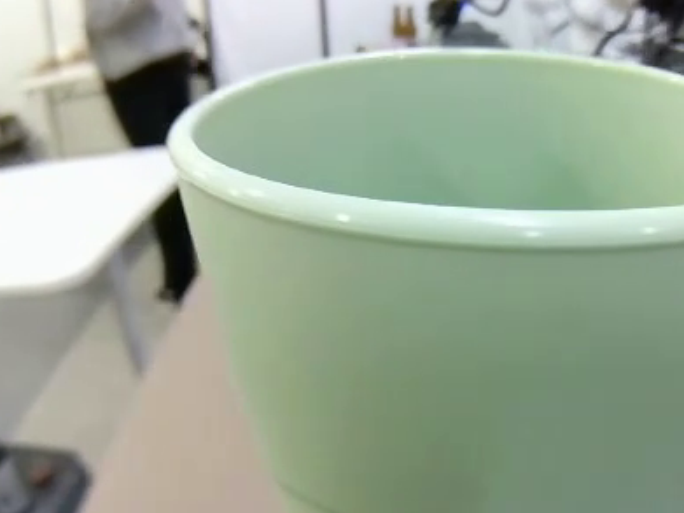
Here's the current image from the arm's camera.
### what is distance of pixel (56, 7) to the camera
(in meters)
~3.19 m.

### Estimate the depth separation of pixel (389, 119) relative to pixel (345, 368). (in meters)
~0.05 m.

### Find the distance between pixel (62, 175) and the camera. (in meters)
~1.21 m.

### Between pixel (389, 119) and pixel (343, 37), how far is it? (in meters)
~2.30 m.

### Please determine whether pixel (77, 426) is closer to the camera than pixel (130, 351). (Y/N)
N.

